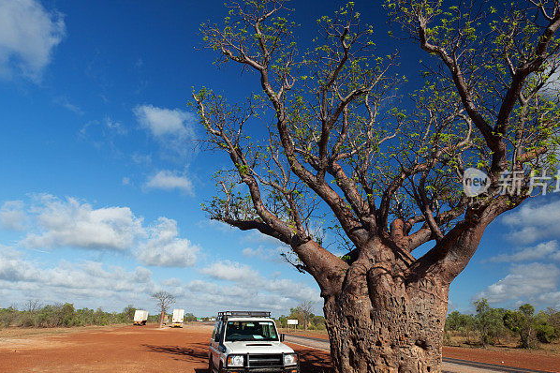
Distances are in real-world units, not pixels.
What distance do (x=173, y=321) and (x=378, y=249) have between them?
53.2 meters

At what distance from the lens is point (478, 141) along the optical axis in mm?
12592

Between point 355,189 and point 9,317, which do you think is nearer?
point 355,189

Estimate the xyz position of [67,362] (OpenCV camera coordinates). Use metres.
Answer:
(-8.95, 7.45, 16.17)

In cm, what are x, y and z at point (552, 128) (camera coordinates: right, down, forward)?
(751, -158, 977)

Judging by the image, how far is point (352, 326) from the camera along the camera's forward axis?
36.3 ft

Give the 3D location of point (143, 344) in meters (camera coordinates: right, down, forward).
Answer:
(-8.99, 10.49, 25.09)

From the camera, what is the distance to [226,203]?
14241mm

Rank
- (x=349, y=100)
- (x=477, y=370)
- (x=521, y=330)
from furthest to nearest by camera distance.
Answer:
(x=521, y=330) > (x=477, y=370) > (x=349, y=100)

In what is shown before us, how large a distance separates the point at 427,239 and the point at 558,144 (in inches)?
214

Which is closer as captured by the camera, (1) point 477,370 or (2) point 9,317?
(1) point 477,370

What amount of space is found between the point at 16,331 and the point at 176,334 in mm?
15305

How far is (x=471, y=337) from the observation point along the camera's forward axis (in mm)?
50420

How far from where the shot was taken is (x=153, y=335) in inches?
1351

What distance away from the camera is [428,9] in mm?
9198

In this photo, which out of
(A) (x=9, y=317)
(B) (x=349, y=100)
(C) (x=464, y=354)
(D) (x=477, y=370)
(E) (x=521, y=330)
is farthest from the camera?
(A) (x=9, y=317)

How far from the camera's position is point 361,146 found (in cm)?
1387

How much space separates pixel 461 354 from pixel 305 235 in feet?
76.7

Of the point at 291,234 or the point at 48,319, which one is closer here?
the point at 291,234

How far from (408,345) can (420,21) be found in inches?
344

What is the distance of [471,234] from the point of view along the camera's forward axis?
9.81 m

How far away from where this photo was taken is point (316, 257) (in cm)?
1248

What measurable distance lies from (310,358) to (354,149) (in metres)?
10.6
